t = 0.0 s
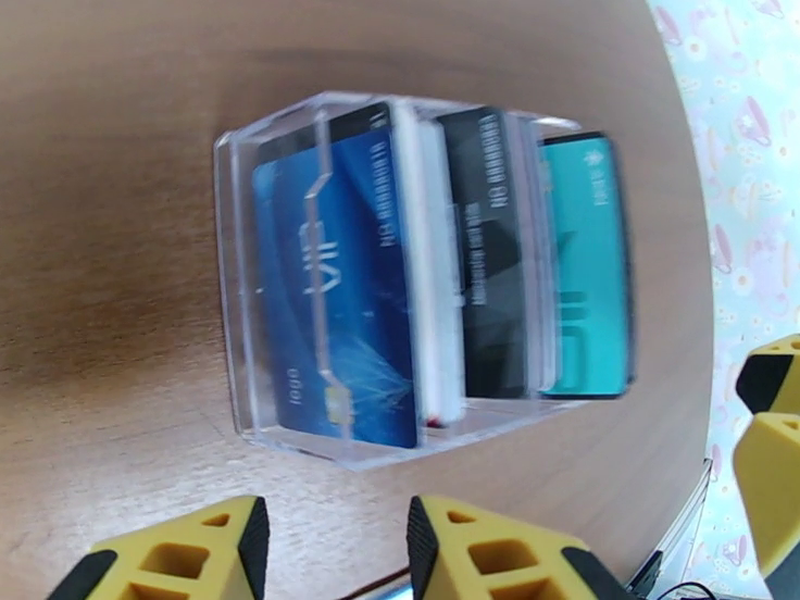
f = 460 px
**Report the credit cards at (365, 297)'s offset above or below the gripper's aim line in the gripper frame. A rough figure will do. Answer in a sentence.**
The credit cards at (365, 297) are 3 cm up.

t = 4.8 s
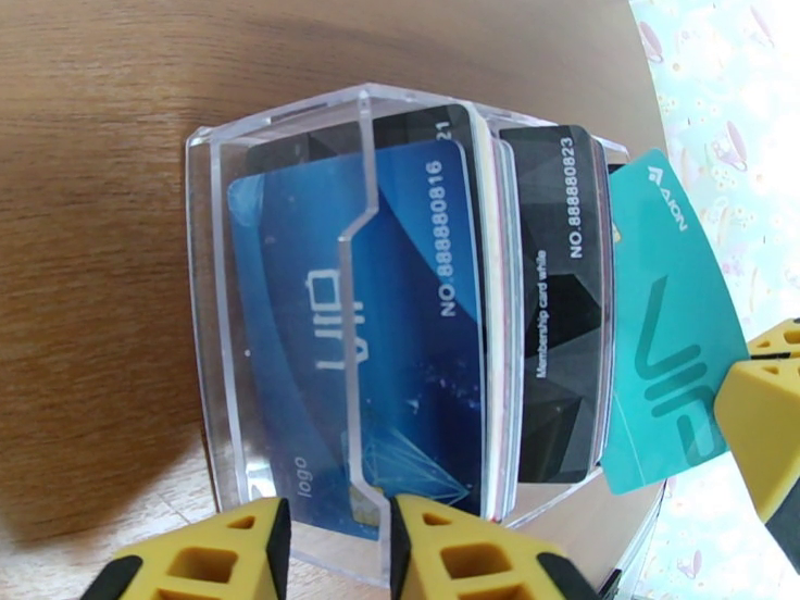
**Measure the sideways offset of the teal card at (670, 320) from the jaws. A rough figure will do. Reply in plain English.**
9 cm to the right to line up with the teal card at (670, 320).

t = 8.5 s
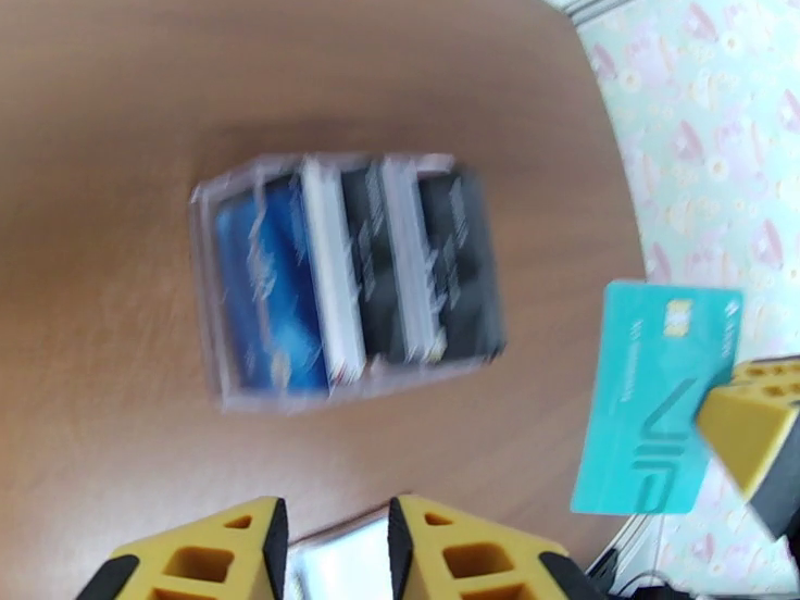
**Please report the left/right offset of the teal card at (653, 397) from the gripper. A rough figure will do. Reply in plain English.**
10 cm to the right to line up with the teal card at (653, 397).

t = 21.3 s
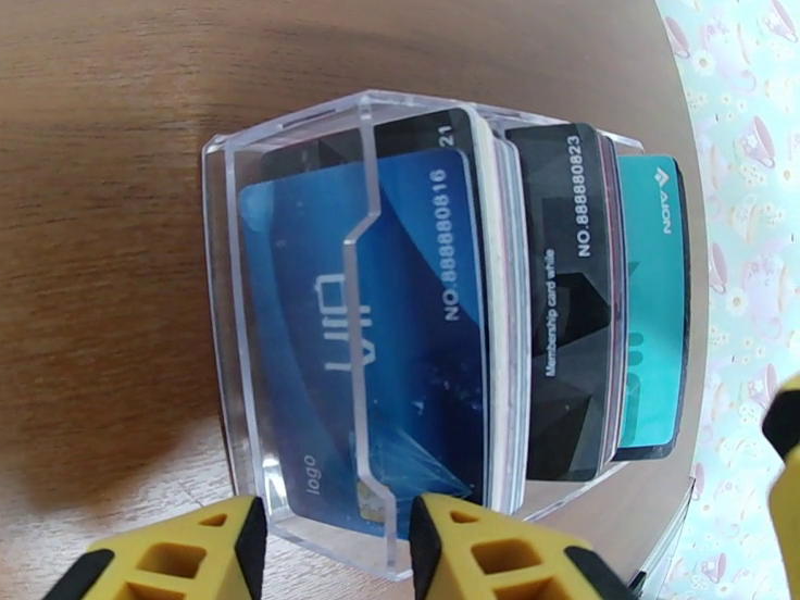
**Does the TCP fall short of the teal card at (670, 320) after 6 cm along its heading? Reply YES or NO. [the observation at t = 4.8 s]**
NO.

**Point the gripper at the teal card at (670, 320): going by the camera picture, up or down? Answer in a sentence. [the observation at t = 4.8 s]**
It's up.

